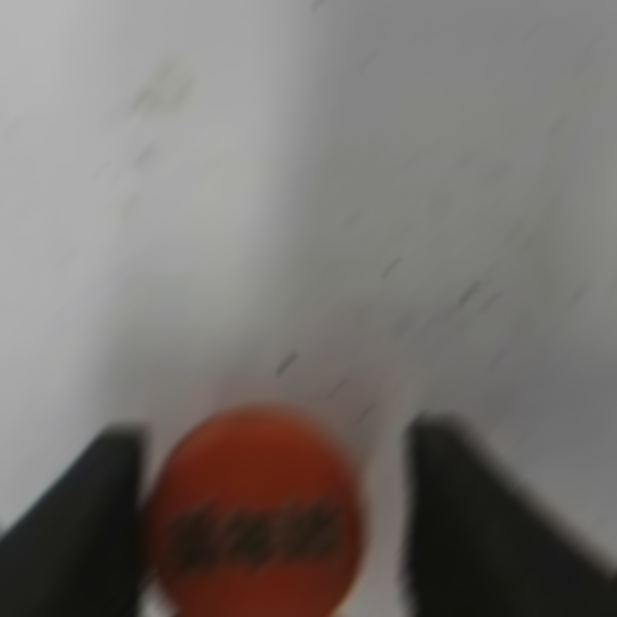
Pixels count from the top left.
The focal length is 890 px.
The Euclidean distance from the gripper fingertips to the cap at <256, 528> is 1.3 cm.
